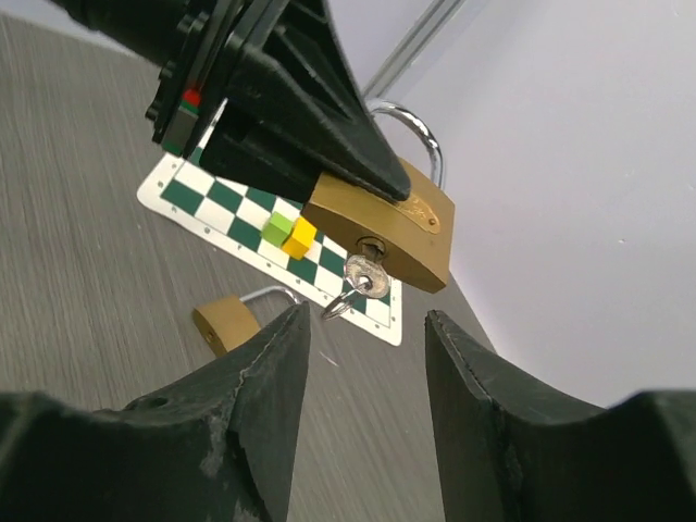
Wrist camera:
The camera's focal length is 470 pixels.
Q: Quick one: the point at x=328, y=82 nearer the lens than the point at x=647, y=61? Reply YES or NO.
A: YES.
Q: Does the point at x=448, y=343 or the point at x=179, y=248 sit farther from the camera?
A: point at x=179, y=248
Q: distance camera the point at x=475, y=141
[centimeters] Number only.
A: 76
Q: Report the depth value at the point at x=585, y=86. [centimeters] Number only.
A: 65
Q: Find the distance between the point at x=432, y=124 and the camera. [centimeters] Number only.
A: 82
